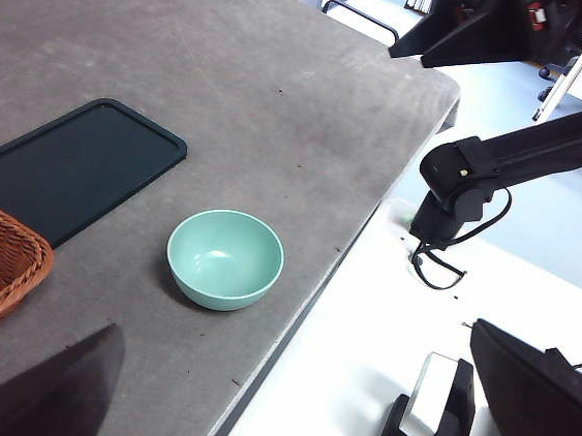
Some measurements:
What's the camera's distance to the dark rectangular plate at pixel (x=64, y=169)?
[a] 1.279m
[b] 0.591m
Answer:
[b]
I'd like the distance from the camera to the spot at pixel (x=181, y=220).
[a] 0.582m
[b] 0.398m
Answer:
[a]
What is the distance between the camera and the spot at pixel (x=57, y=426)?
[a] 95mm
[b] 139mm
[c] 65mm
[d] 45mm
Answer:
[a]
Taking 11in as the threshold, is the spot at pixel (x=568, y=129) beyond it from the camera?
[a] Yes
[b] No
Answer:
[a]
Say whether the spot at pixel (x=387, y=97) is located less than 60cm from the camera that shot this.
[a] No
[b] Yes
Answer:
[a]
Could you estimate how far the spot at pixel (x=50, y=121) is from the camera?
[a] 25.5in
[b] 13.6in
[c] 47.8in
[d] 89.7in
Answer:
[a]
